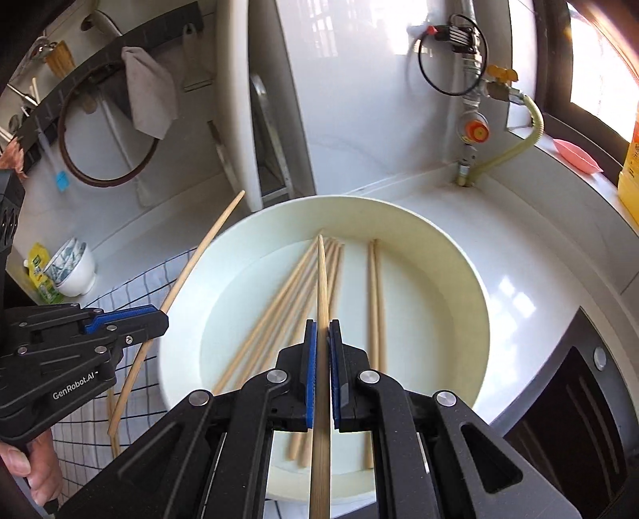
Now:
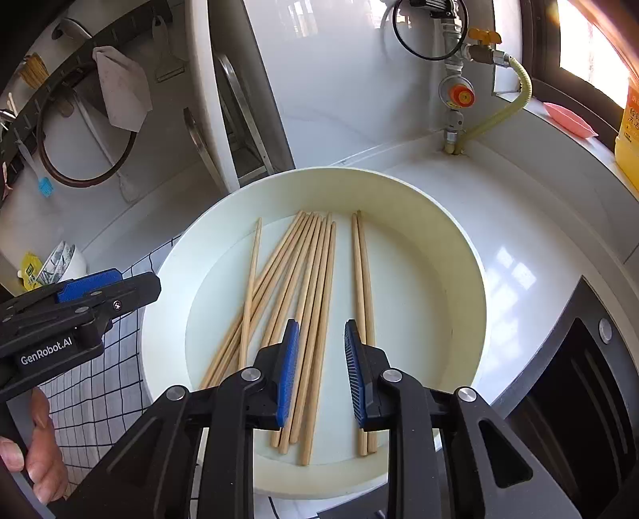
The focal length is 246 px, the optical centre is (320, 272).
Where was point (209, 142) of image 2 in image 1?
[235, 159]
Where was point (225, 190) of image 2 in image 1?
[246, 207]
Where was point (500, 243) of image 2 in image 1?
[504, 274]
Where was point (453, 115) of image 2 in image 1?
[467, 150]
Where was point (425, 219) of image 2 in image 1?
[437, 251]
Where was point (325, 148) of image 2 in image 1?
[345, 176]
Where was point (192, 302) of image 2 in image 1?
[208, 314]
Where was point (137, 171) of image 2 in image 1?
[156, 178]
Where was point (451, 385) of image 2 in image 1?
hidden
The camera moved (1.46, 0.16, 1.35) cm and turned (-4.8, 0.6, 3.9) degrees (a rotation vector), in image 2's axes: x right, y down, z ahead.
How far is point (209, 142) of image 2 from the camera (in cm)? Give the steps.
Same point in image 1: (235, 159)
Lens distortion: too large to triangulate
Estimated depth ≈ 22.7 cm
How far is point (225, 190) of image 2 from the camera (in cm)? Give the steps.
Same point in image 1: (246, 207)
Lens distortion: too large to triangulate
Estimated depth ≈ 29.8 cm
